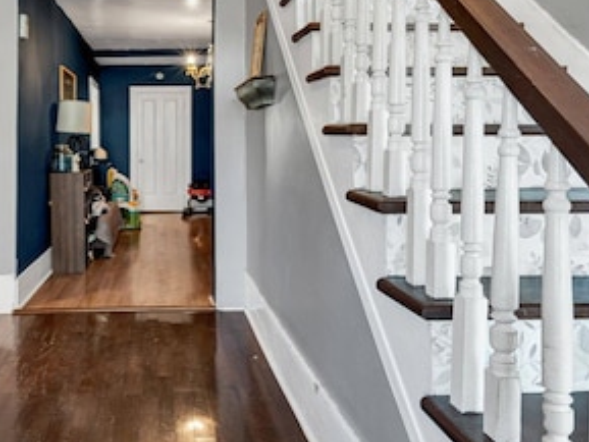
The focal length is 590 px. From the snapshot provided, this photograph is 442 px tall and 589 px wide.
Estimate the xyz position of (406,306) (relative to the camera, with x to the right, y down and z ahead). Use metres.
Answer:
(0.22, 0.17, 1.37)

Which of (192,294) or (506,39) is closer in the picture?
(506,39)

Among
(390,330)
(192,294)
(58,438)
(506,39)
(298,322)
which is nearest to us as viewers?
(506,39)

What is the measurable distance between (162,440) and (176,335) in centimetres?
117

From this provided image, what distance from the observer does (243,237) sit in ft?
12.7

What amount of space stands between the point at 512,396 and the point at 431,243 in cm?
32

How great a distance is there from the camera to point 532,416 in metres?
1.28

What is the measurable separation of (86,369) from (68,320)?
0.80 m

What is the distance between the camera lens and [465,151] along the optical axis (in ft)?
3.95

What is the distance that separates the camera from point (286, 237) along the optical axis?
2771 mm

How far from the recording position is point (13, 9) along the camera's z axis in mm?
3408

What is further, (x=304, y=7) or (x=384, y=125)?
(x=304, y=7)

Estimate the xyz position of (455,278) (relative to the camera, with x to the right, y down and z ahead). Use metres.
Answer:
(0.31, 0.11, 1.35)

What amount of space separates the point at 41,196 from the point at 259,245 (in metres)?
2.01

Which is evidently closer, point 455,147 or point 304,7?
point 455,147

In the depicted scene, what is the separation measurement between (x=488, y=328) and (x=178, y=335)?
7.78ft

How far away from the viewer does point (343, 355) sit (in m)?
2.01

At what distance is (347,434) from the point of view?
197 centimetres

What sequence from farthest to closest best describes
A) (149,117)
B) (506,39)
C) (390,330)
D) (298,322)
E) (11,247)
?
(149,117), (11,247), (298,322), (390,330), (506,39)

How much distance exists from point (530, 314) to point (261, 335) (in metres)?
2.09

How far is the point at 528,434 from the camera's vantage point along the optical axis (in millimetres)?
1195

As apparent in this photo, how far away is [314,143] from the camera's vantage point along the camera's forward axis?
206 centimetres

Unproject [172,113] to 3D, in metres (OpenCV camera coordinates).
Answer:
(-1.92, -1.69, 9.04)
